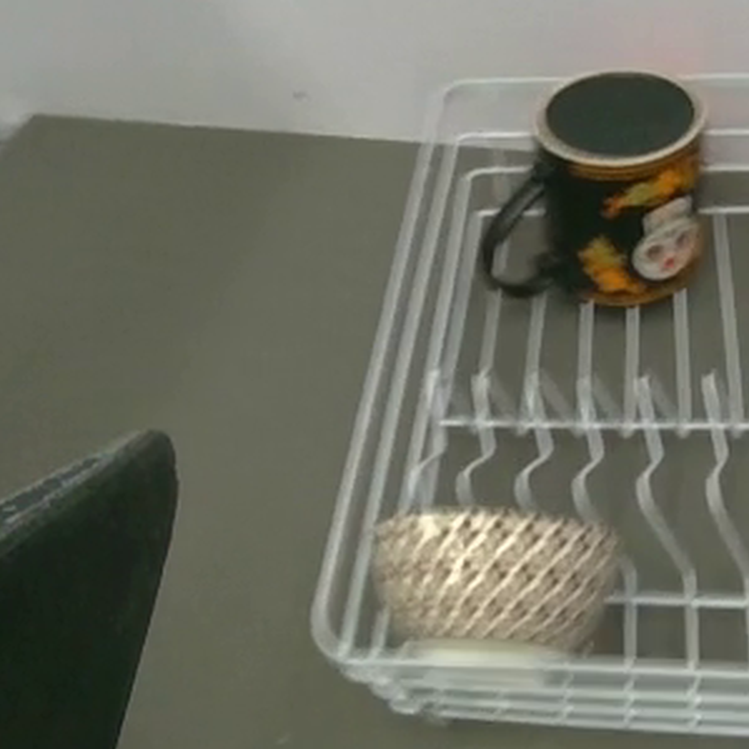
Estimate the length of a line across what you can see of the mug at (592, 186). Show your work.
Real size ≈ 13.8 cm
Opposite edges: (590, 299), (594, 76)
Apparent size = √((594 − 590)² + (299 − 76)²) = 223 px
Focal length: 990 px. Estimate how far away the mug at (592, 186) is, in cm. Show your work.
Depth = focal length × real size / apparent size = 990 × 13.8 / 223 = 61.3 cm
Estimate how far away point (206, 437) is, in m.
0.613
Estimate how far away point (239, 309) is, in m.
0.689
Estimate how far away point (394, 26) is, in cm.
73.7
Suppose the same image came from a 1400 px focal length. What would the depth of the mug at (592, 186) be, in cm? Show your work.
Depth = focal length × real size / apparent size = 1400 × 13.8 / 223 = 86.6 cm
